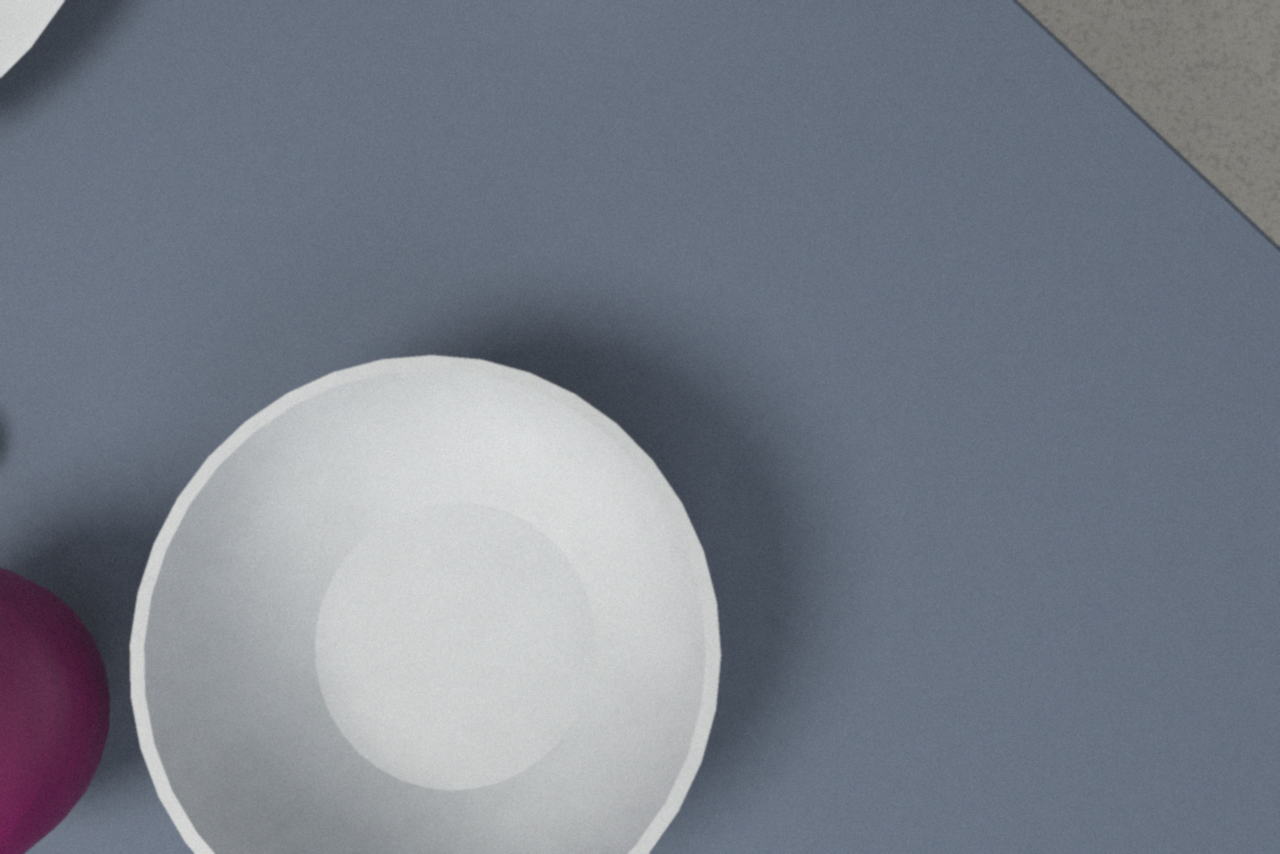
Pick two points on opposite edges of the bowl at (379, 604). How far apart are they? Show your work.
True size: about 12.1 cm
Edge pixels: (136, 604), (716, 604)
Size in the image = 716 - 136 = 580 px
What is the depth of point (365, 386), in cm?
27.3
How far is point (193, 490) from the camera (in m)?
0.27
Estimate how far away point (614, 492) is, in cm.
28.0
